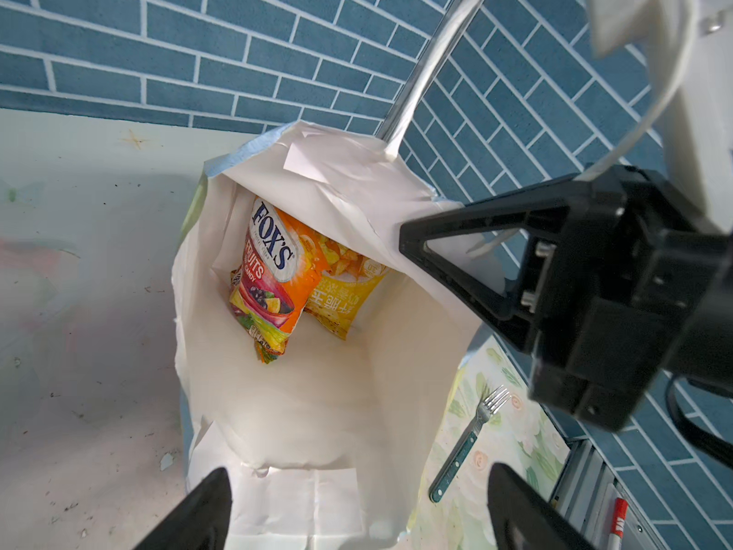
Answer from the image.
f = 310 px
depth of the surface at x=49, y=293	271 mm
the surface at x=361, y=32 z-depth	538 mm
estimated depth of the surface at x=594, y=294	94 mm
